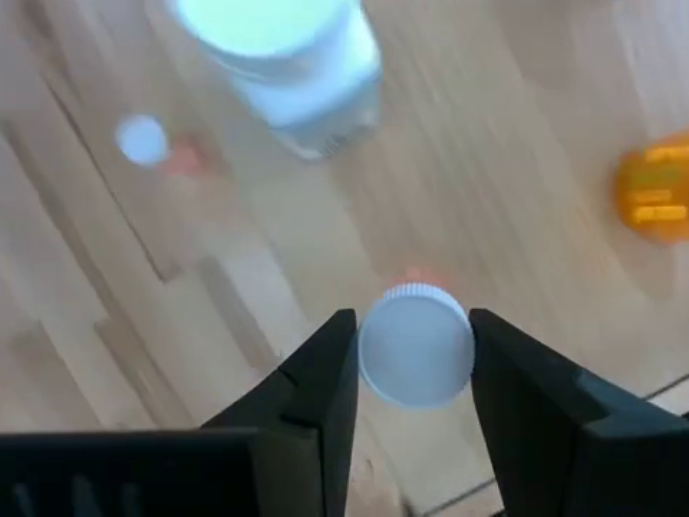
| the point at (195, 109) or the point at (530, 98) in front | point at (530, 98) |
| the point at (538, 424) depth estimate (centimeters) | 7 |
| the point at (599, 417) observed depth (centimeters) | 6 |
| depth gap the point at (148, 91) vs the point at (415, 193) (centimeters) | 15 |
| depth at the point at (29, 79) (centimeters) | 34 |
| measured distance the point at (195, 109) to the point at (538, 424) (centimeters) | 33 |
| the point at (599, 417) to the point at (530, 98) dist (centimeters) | 15 |
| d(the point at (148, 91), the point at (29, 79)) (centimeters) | 8 |
